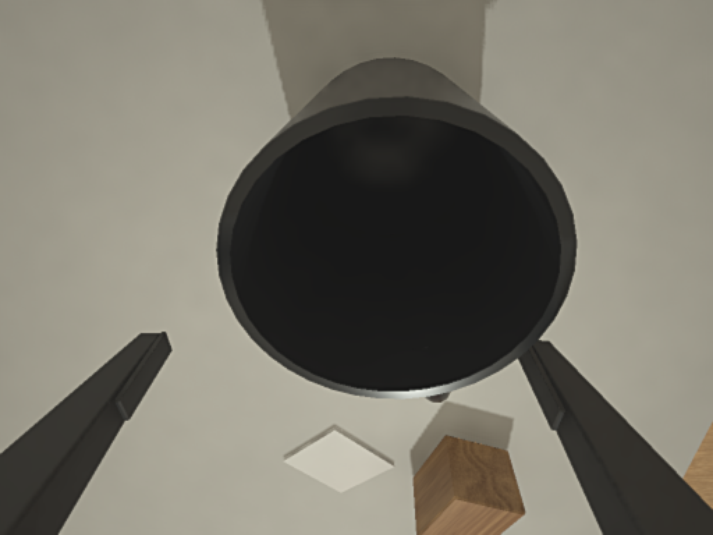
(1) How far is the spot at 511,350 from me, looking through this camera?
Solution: 3.6 inches
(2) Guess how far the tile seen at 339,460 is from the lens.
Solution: 11.4 inches
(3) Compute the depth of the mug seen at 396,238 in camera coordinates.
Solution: 6.9 inches
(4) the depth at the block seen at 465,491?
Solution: 9.3 inches
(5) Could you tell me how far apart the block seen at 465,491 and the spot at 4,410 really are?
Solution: 13.7 inches
